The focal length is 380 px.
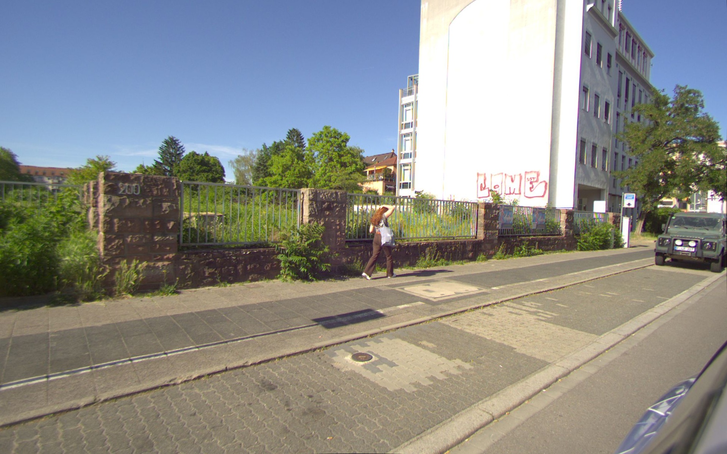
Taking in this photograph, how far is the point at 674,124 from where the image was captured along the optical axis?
25071 mm

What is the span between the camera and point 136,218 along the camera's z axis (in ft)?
19.0

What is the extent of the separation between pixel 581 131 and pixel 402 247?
2197 centimetres

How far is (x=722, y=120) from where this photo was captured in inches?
1005

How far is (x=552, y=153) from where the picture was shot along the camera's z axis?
993 inches

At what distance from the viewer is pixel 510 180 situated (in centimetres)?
2755

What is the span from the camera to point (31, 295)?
5039mm

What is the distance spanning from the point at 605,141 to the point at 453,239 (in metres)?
24.7

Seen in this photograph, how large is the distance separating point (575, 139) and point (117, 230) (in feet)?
90.3

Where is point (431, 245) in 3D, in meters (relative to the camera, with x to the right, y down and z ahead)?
(2.03, 0.61, 10.46)

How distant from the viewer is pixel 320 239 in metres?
8.03

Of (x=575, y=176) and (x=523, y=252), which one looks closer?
(x=523, y=252)

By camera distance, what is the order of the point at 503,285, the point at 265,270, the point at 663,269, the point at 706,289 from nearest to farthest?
the point at 265,270 → the point at 503,285 → the point at 706,289 → the point at 663,269

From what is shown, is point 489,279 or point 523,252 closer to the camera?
point 489,279

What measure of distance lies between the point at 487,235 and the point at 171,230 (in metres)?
9.53

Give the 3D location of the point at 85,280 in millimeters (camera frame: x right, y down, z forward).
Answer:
(-3977, 807, 5461)

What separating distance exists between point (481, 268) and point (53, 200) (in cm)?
1019

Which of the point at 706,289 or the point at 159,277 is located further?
the point at 706,289

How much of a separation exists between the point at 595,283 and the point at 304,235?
7.03m

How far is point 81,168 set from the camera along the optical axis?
76.9 ft

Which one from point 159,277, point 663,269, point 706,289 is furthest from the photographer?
point 663,269

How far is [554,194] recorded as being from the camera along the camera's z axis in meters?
25.7

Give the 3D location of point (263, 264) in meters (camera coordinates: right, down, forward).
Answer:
(-1.82, 0.77, 7.18)
